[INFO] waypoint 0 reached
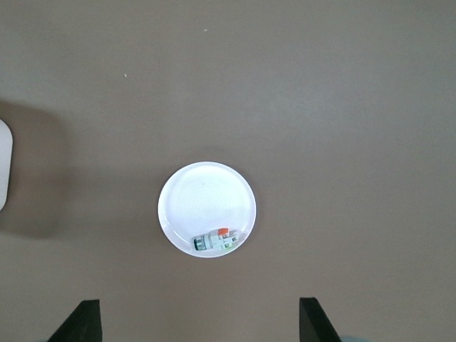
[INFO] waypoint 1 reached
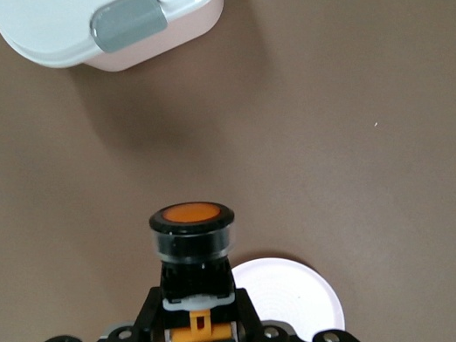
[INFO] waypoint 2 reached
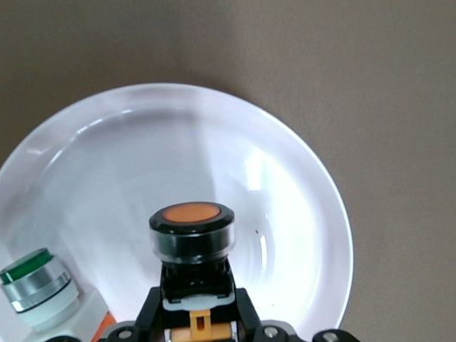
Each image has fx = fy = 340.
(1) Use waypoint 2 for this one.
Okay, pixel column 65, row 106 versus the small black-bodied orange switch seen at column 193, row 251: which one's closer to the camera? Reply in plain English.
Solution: That's the small black-bodied orange switch seen at column 193, row 251.
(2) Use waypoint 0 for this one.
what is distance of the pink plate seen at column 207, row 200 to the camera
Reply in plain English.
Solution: 64.4cm.
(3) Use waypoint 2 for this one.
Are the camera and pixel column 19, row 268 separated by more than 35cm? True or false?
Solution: False.
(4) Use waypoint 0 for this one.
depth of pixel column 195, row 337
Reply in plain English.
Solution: I'd say 67.9cm.
